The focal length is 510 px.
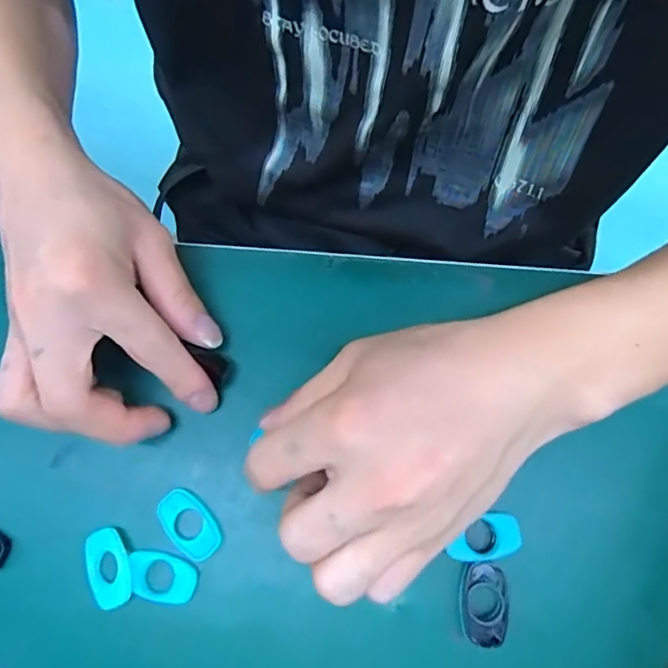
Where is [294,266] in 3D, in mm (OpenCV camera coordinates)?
(-22, -36, 269)

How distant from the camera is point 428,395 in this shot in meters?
0.176

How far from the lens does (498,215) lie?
0.307 metres

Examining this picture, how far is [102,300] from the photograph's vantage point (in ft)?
0.669

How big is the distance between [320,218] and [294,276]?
8.7 centimetres

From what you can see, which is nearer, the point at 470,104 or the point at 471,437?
the point at 471,437

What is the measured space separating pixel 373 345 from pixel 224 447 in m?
0.095

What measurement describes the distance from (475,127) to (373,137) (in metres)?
0.055

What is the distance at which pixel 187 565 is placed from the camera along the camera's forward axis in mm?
229

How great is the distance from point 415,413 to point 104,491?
0.157 m

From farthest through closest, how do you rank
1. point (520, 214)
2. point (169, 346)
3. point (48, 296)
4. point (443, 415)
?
1. point (520, 214)
2. point (169, 346)
3. point (48, 296)
4. point (443, 415)

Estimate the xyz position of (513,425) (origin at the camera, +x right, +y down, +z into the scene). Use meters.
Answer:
(0.064, 0.032, 0.185)

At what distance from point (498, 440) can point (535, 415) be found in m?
0.017

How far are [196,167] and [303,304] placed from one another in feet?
0.529

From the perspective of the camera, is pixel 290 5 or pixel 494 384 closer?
pixel 494 384

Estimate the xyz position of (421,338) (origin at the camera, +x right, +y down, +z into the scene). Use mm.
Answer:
(33, 1, 196)

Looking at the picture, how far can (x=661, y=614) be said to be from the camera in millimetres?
222

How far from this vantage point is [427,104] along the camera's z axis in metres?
0.252

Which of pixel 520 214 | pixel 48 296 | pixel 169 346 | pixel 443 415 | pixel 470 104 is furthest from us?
pixel 520 214

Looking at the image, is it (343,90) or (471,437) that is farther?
(343,90)

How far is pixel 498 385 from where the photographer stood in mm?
182

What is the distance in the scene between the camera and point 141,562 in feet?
0.752

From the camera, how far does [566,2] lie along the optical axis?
0.691 ft
